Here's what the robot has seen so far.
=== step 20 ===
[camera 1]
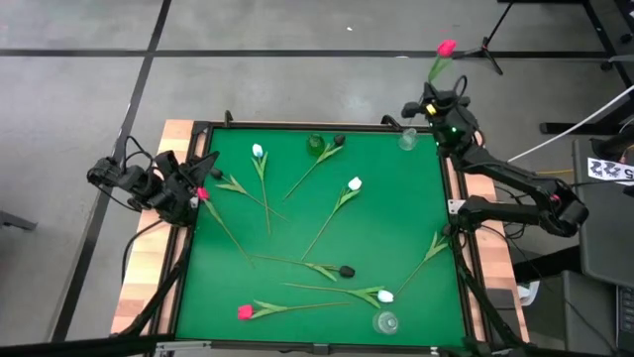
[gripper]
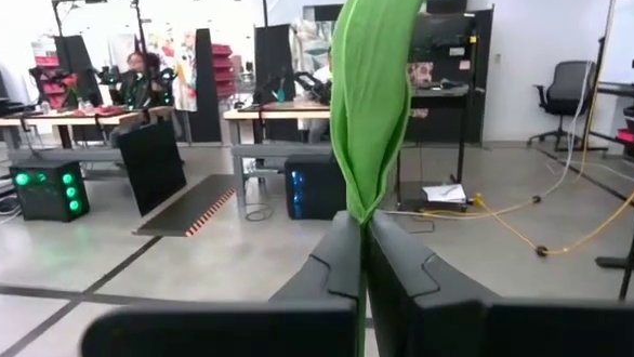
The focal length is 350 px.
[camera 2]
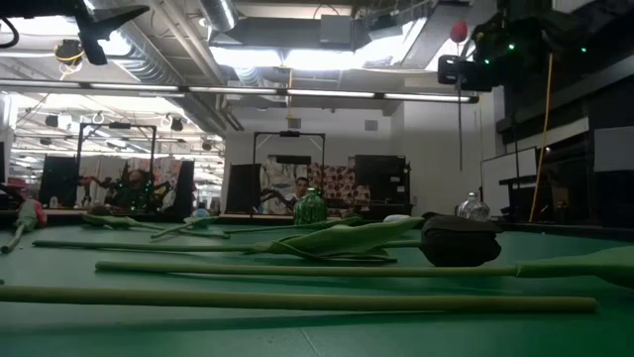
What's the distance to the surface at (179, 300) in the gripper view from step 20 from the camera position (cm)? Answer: about 191 centimeters
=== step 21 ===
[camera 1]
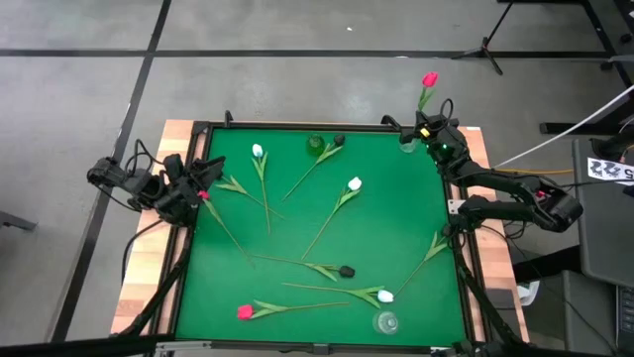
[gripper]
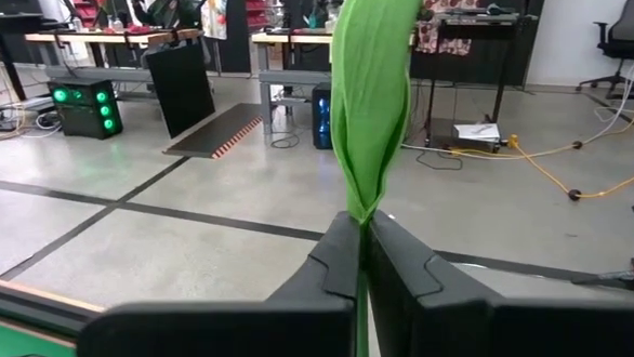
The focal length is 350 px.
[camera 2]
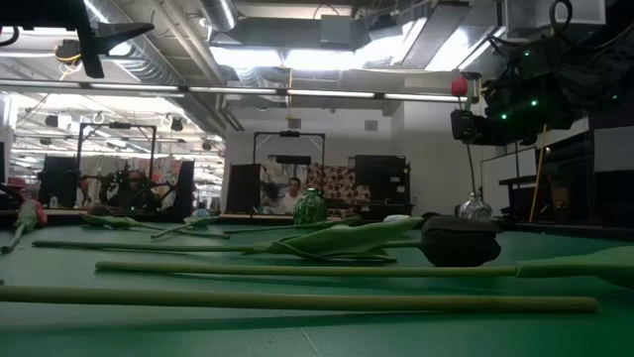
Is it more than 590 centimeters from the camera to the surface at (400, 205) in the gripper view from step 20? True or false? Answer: false
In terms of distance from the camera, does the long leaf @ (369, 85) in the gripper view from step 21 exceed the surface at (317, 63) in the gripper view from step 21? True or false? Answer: false
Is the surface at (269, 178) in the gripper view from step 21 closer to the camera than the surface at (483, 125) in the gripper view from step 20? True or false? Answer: true
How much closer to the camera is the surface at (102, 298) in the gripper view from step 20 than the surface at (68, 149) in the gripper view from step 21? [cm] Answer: 87 centimeters
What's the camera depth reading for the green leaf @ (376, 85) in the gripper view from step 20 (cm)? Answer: about 9 centimeters
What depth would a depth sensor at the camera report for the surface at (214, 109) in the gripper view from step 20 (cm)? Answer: about 510 centimeters
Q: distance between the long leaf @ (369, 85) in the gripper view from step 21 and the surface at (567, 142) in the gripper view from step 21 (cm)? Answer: about 342 centimeters
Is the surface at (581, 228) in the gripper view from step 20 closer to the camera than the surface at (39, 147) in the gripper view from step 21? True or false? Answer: true
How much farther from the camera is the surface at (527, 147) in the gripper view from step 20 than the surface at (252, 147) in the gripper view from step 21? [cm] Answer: 168 centimeters
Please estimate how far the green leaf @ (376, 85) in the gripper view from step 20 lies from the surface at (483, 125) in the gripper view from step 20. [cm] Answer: about 512 centimeters
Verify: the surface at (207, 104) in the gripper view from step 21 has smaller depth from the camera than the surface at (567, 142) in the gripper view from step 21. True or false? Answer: false
